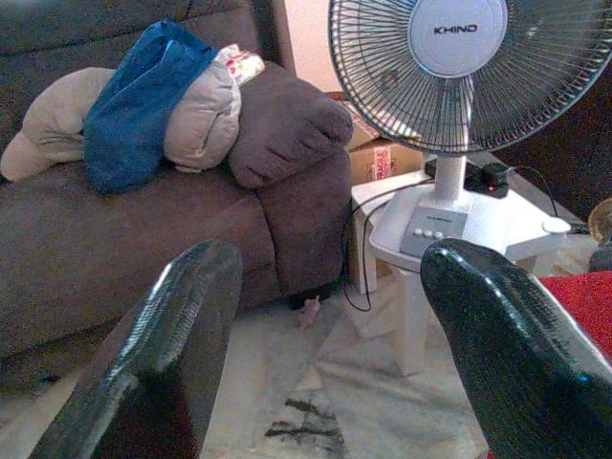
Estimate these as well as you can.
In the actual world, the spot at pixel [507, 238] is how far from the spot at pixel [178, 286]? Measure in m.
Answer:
0.744
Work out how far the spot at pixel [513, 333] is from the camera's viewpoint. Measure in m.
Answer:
0.064
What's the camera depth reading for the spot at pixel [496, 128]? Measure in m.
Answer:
0.509
